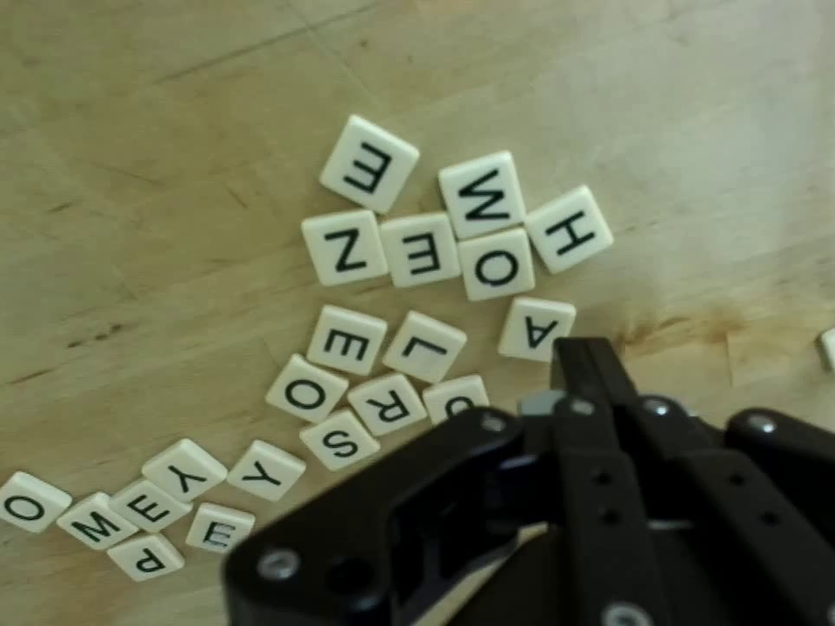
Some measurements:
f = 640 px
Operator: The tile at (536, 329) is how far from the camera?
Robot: 0.185 meters
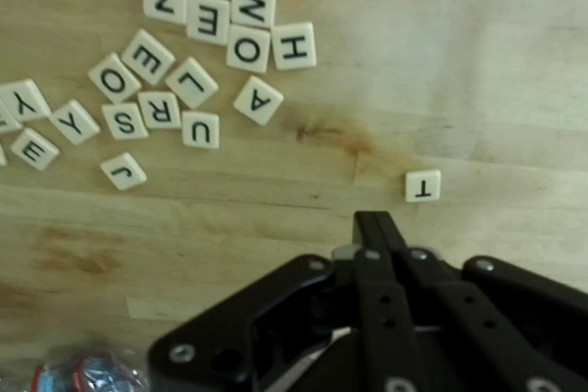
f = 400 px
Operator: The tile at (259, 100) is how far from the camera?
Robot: 0.198 meters
